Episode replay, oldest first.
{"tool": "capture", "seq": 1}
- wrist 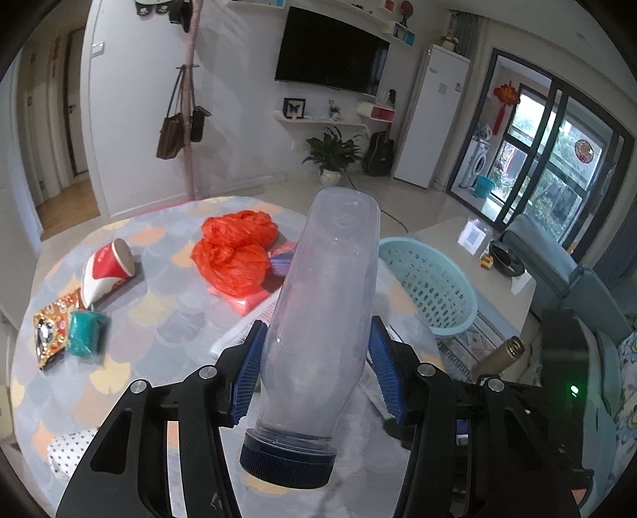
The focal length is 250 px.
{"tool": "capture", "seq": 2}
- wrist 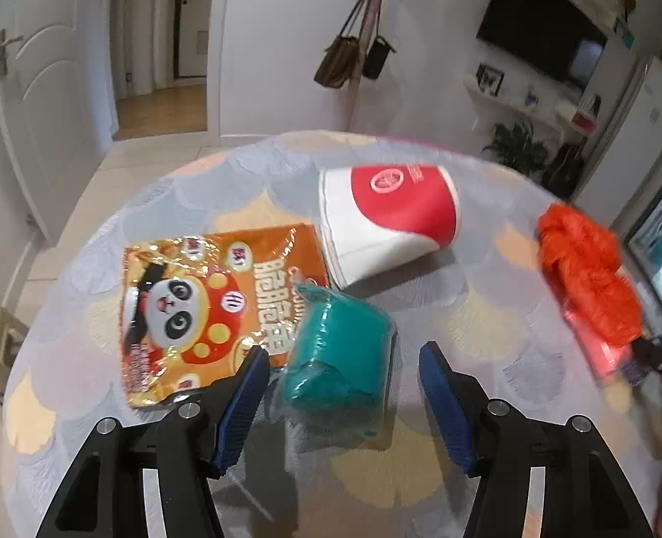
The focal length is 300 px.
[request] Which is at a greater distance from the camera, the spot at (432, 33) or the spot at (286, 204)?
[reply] The spot at (432, 33)
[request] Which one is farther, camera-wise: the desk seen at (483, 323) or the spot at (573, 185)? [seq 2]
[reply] The spot at (573, 185)
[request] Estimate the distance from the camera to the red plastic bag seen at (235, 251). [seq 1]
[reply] 25.3 centimeters
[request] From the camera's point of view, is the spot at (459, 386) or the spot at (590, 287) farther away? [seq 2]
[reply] The spot at (590, 287)
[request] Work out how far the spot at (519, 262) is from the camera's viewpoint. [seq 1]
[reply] 102.9 centimeters
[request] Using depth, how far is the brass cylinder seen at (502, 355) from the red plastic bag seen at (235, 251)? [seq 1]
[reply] 65.0 centimeters
